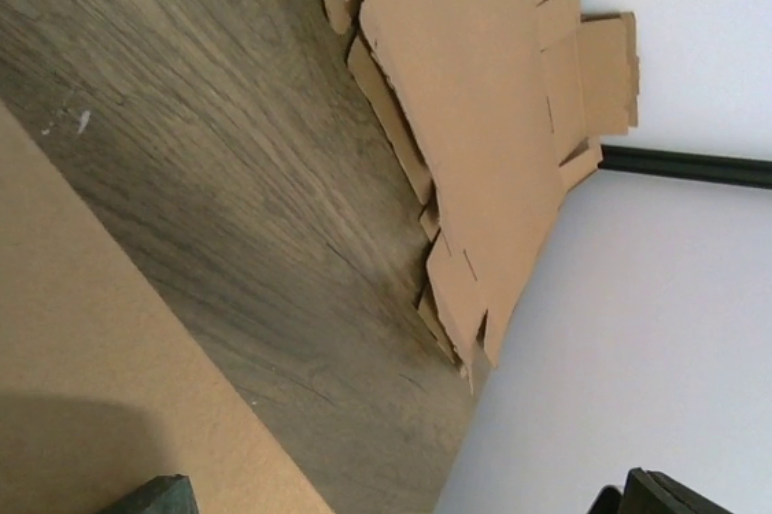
the wood grain forward separation from the gripper tips along the gripper's axis = 254 mm.
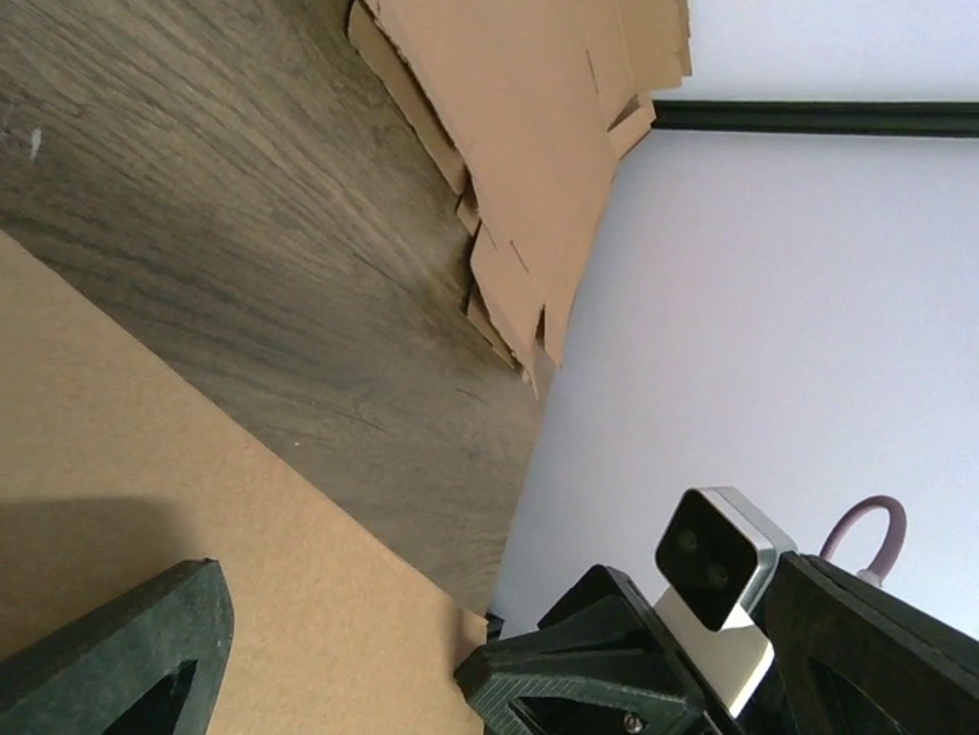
the wood grain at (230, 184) forward separation from the gripper tips along the gripper's axis = 244 mm.
